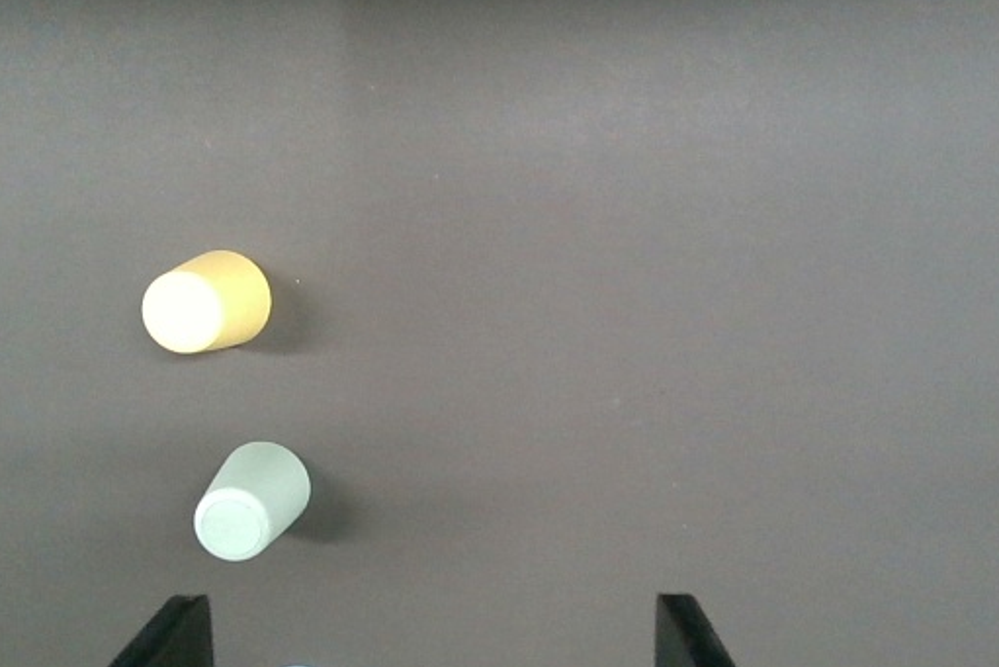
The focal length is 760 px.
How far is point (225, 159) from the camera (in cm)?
58.1
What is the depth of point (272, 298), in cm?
60.2
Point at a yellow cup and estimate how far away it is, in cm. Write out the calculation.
Position in the image: (210, 304)
Opposite edges: (191, 260), (220, 347)
Size in pixels = sqrt((220 - 191)**2 + (347 - 260)**2) = 92 px
True size ~ 6.7 cm
Distance from the camera = focal length * true size / size in pixels = 760 * 6.7 / 92 = 55.3 cm
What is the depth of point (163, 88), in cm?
57.2
